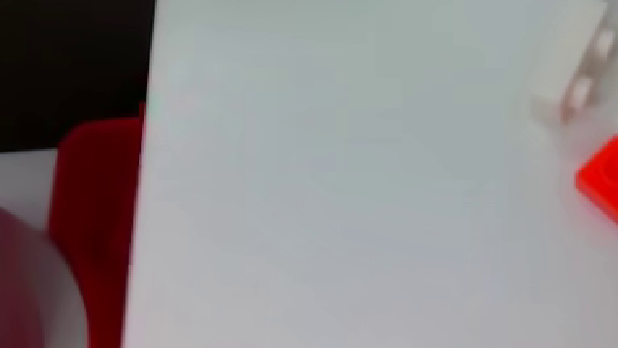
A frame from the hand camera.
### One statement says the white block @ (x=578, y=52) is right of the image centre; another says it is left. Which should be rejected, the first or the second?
the second

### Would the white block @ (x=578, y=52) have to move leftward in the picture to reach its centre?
yes

